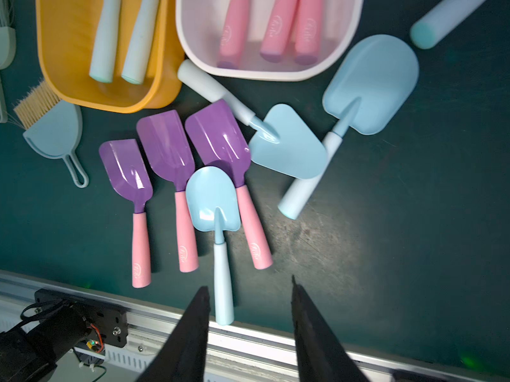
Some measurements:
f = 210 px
Should the operator aim the camera further right or left to frame the yellow tub at 66,19 in the middle?
A) left B) right
Answer: A
If the camera pans steadily, which direction, right or left, makes the yellow tub at 66,19 drop out of view soonest?
A) left B) right
Answer: B
To keep clear of the pale blue plastic shovel at 211,190, which way should the gripper head, right or left, from the camera's view?
A) left B) right
Answer: B
